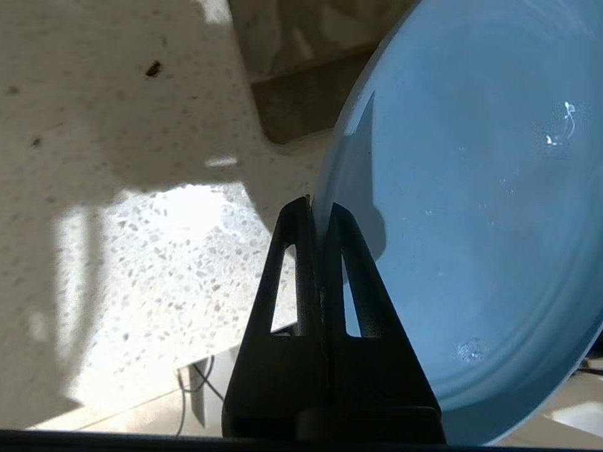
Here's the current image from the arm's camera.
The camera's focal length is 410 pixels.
Q: Distance from camera to the plate located at (496, 220): does it exceed 0.08 m? Answer in JSON.
A: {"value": true}
Q: How far is the spot at pixel (554, 157) to the plate located at (496, 220) in meters? Round it. Answer in JSON.
A: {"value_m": 0.04}
Q: What's the distance to the spot at pixel (472, 211) from the camera position in meters? Round it. Answer in JSON.
A: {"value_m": 0.17}
Q: At what distance from the camera does the spot at pixel (554, 157) appear in meters? Round it. Answer in JSON.
A: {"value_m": 0.18}
